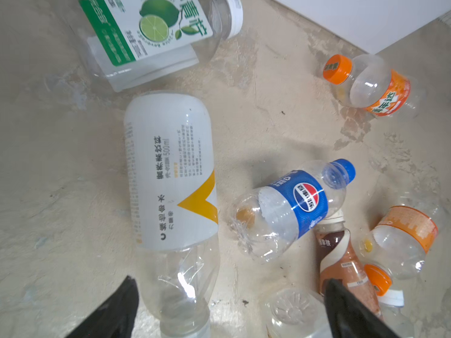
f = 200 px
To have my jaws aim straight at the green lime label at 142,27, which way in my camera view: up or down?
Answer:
up
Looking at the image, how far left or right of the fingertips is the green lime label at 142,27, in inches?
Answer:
left 2.7 in
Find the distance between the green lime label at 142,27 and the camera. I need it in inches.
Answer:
6.5 in
